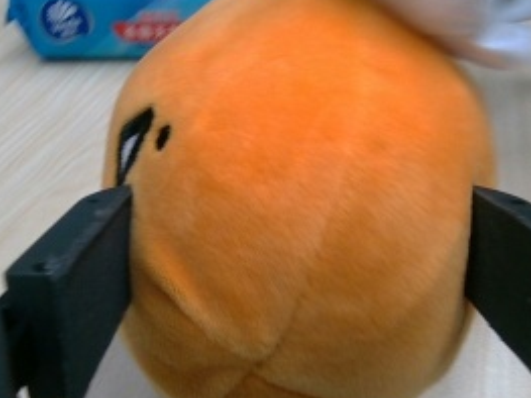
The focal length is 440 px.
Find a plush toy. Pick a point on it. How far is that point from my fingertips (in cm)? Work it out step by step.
Where the fingertips would meet: at (277, 163), depth: about 10.8 cm
Plush toy: at (305, 142), depth: about 7.4 cm
Ahead = object depth - fingertip depth = 7.4 - 10.8 = -3.4 cm
Right of the fingertips: about 0.3 cm
Down from the fingertips: about -0.2 cm
Straight-line distance = sqrt(ahead^2 + right^2 + down^2) = sqrt((-3.4)^2 + 0.3^2 + (-0.2)^2) = 3.4 cm
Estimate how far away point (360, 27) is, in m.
0.09
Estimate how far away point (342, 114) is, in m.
0.07
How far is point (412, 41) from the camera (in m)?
0.09
